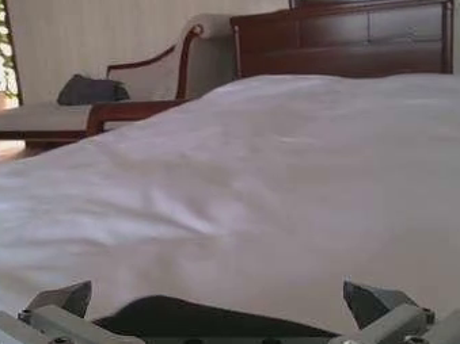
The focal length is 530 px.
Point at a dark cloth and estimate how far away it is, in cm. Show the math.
Location: (83, 91)
Endpoints: (61, 90), (125, 90)
Span in the image = 125 - 61 = 64 px
Physical span: about 44.7 cm
Depth = focal length * physical span / span in the image = 530 * 44.7 / 64 = 370.2 cm
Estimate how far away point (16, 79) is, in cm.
443.2
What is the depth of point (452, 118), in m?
0.704
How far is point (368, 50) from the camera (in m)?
2.758
